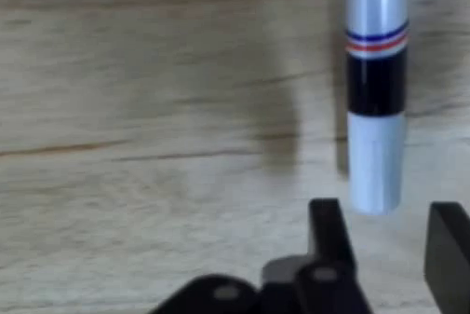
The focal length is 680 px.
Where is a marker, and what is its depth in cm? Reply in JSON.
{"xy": [379, 5], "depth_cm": 15.2}
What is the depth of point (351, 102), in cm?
16.7
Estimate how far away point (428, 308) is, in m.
0.221
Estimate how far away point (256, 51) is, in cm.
17.8
